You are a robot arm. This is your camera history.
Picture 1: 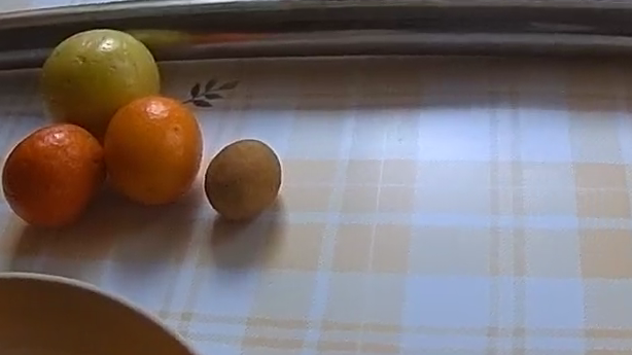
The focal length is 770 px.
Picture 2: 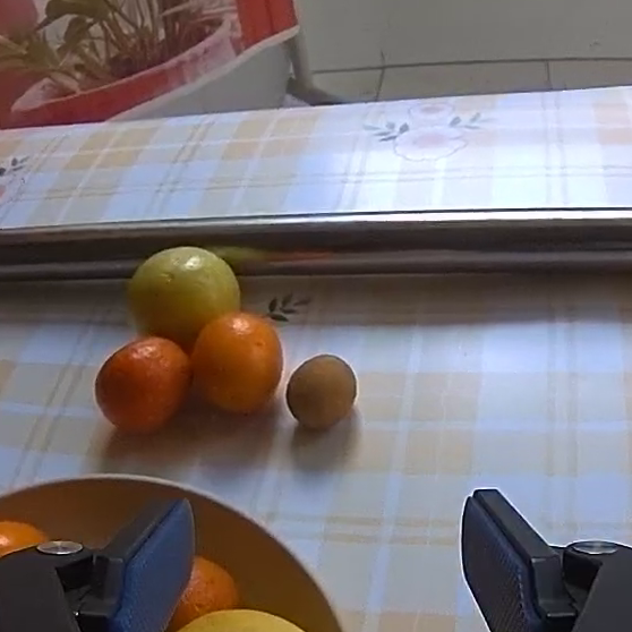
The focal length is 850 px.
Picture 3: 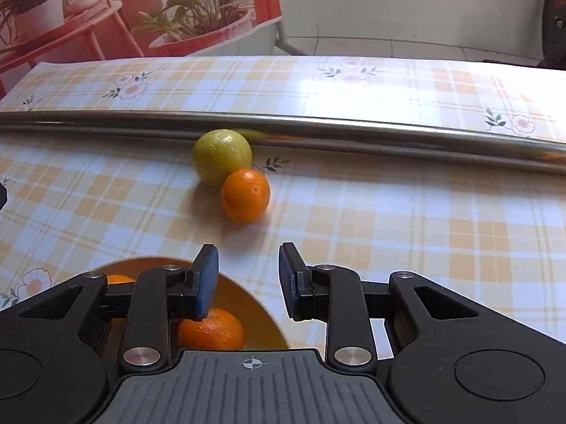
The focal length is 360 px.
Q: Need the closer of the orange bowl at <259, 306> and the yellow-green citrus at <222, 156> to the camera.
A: Of the orange bowl at <259, 306> and the yellow-green citrus at <222, 156>, nearest the camera position is the orange bowl.
